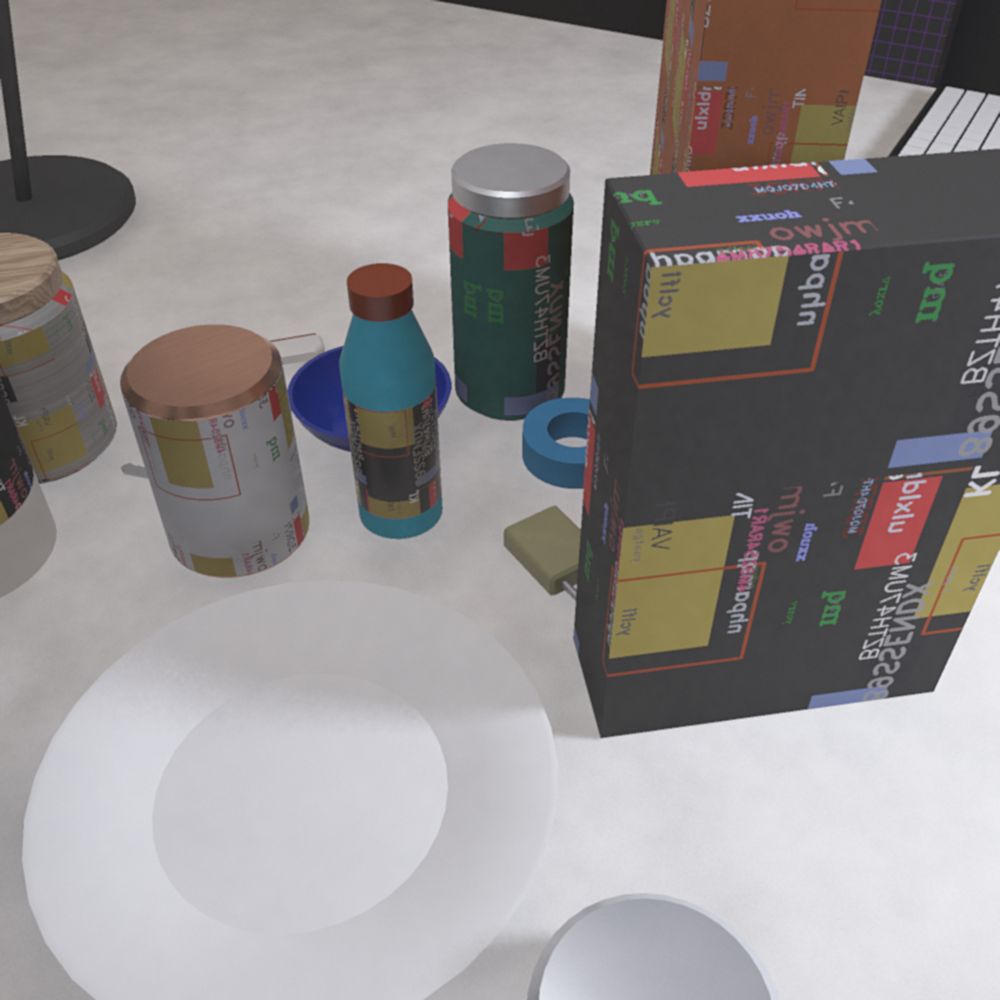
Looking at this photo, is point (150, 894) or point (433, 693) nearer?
point (150, 894)

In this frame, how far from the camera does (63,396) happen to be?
0.552 meters

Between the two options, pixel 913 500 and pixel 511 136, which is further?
pixel 511 136

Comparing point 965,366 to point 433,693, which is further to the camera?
point 433,693

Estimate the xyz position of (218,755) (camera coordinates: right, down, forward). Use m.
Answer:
(-0.122, 0.110, 0.443)

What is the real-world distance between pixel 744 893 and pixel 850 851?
49 millimetres

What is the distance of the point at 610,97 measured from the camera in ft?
3.262

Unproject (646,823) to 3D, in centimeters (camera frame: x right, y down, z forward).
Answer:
(6.0, 13.3, 42.3)

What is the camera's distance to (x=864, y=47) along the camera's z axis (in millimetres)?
352

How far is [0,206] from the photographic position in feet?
2.597

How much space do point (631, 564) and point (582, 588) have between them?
0.079m

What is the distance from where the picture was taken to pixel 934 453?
36.5 cm

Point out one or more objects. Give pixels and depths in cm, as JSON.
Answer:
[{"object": "box", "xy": [788, 436], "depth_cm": 34.8}, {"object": "can", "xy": [218, 448], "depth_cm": 46.5}]

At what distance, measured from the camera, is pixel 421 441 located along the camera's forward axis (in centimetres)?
50.9

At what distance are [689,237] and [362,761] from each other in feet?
0.855

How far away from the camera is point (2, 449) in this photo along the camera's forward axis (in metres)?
0.488

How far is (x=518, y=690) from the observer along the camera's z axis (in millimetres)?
452

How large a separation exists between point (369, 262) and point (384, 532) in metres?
0.294
